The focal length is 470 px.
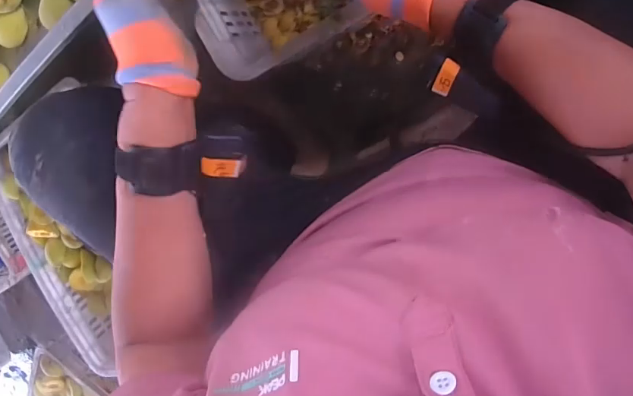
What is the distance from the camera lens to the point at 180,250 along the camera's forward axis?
36.0 centimetres

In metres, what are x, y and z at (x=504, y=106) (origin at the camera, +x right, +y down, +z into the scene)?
(0.147, -0.067, 0.335)

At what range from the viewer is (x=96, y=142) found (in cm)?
37.8

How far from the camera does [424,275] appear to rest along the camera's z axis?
230 millimetres

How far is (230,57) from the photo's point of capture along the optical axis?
56.9 centimetres

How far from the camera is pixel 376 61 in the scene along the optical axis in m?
0.792

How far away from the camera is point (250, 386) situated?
221 millimetres

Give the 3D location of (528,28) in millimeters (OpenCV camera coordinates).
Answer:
(157, -117, 297)

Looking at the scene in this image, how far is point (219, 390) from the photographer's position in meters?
0.227

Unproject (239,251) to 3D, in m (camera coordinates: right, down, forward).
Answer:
(-0.117, 0.083, 0.711)

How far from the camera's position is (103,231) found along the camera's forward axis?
1.314ft

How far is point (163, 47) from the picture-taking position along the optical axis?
0.950ft
